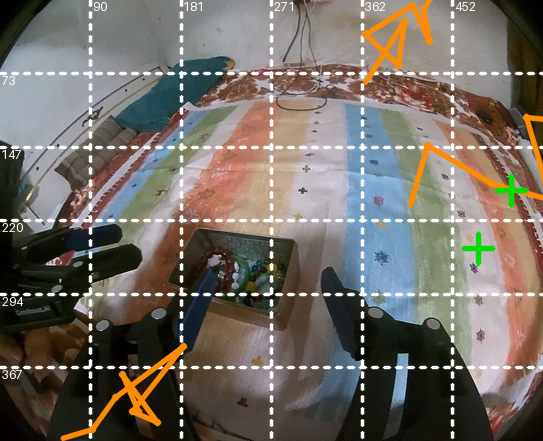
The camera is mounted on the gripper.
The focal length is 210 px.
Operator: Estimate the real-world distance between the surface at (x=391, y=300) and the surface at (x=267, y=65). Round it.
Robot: approx. 1.14 metres
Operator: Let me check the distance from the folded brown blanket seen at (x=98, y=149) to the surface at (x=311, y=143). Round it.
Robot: approx. 0.86 metres
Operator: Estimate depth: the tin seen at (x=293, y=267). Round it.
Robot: approx. 0.23 metres
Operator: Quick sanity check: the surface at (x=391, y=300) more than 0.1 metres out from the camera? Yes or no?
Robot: yes
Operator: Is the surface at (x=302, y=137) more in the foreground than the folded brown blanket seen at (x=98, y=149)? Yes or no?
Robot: yes
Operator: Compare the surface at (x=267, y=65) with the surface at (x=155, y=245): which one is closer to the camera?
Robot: the surface at (x=155, y=245)
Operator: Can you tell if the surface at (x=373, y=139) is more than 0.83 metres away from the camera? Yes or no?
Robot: no
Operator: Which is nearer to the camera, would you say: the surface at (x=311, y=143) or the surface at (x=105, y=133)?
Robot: the surface at (x=311, y=143)
